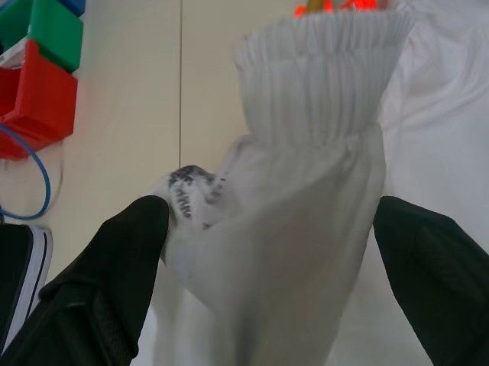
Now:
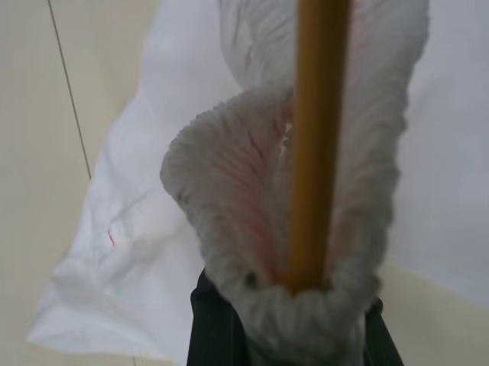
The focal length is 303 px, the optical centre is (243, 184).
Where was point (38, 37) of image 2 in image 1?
[164, 131]
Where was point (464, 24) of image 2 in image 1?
out of view
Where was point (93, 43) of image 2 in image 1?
[208, 143]
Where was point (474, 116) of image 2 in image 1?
out of view
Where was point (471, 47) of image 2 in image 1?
out of view
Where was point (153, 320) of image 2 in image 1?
out of view
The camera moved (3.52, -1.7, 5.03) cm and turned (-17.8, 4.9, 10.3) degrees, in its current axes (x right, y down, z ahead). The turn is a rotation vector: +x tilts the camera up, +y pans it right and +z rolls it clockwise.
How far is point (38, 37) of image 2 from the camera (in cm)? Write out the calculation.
Same point in image 1: (164, 131)
Lens distortion: small
With the camera's turn undone = (164, 131) rotated by (17.8, -4.9, -10.3) degrees = (107, 43)
Shift in x = 107 − 38 = 69 px
Pixels from centre = 107 − 243 = -136 px
Depth = (focal length × move right − pixels from centre × move ahead) / shift = (303 × 3.52 − (-136) × 5.03) / 69 = (1066.56 − (-684.08)) / 69 = 1750.64 / 69 = 25.4 cm
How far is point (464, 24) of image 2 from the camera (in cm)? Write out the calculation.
Same point in image 1: out of view, so can't triangulate
Depth by eye ≈ 11.5 cm
